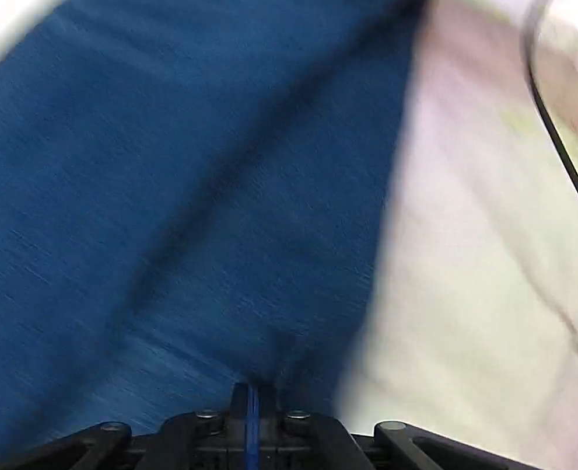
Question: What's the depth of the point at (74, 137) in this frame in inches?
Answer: Roughly 7.0 inches from the viewpoint.

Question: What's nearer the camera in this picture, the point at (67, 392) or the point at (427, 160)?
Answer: The point at (67, 392) is closer.

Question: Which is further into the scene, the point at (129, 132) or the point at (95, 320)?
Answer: Looks like the point at (129, 132).

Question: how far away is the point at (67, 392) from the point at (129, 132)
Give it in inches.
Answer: Close to 4.4 inches.

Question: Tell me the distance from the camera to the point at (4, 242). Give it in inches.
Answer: Depth: 6.4 inches.

